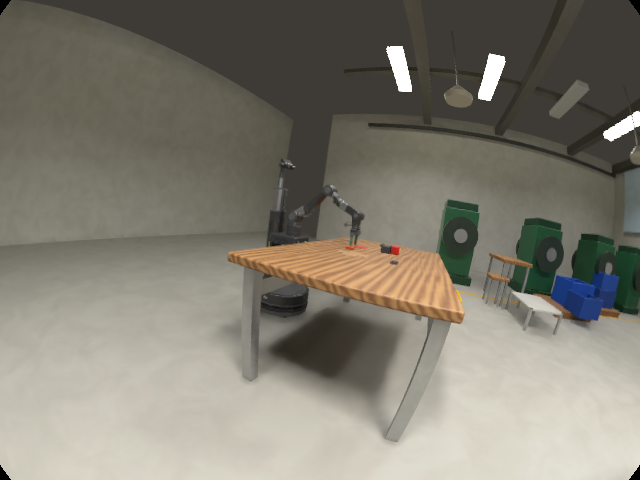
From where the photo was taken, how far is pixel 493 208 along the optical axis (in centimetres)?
592.7

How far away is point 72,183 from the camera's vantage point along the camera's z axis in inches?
106.49

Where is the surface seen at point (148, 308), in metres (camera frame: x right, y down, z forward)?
(-1.583, 0.632, 1.712)

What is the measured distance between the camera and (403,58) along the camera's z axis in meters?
3.467

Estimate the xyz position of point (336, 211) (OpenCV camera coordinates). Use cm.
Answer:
(58.0, -100.2, 823.7)

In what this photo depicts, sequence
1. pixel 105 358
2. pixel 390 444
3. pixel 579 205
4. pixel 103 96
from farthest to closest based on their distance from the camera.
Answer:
pixel 579 205, pixel 103 96, pixel 105 358, pixel 390 444

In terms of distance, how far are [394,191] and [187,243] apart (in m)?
6.215

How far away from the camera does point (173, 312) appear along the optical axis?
1785mm

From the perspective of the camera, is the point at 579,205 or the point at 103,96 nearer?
the point at 103,96

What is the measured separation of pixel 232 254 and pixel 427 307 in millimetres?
917

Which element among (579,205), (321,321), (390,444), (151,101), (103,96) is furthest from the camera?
(579,205)

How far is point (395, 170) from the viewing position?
725.3 centimetres

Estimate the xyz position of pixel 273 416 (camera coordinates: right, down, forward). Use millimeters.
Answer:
(-239, 909, 961)

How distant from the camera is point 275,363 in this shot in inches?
56.56

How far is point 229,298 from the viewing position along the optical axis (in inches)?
93.41

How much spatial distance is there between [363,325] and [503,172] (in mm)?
7058

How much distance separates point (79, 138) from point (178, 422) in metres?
5.342

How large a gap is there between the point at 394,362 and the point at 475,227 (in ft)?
11.956

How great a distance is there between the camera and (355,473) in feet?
2.125

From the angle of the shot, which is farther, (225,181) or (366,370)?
(225,181)

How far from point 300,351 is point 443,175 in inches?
276.33

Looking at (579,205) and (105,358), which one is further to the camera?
(579,205)

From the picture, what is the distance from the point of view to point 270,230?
2.271 meters
